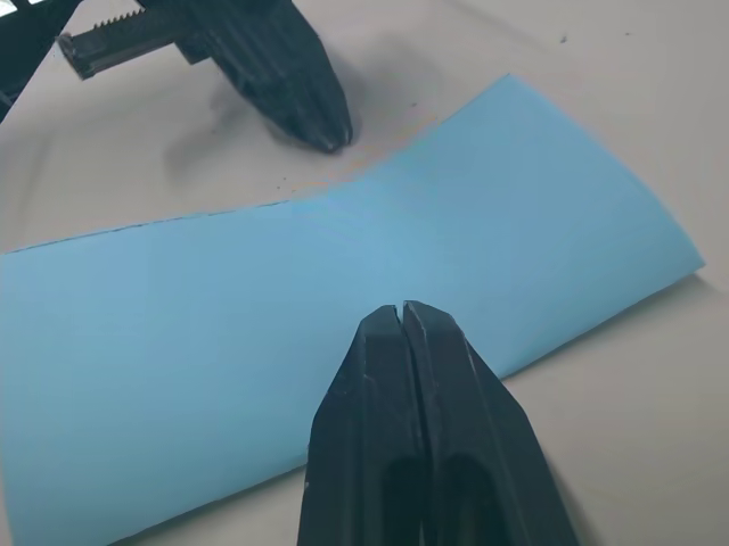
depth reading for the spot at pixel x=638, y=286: 9.6 cm.
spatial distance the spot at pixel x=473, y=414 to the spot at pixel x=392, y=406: 1.1 cm.
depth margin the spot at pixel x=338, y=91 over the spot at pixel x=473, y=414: 9.2 cm.
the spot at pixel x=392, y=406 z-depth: 6.3 cm.
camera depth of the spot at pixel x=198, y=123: 19.4 cm.
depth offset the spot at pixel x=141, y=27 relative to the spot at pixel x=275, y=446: 6.2 cm.
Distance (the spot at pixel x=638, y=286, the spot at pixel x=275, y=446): 8.4 cm.
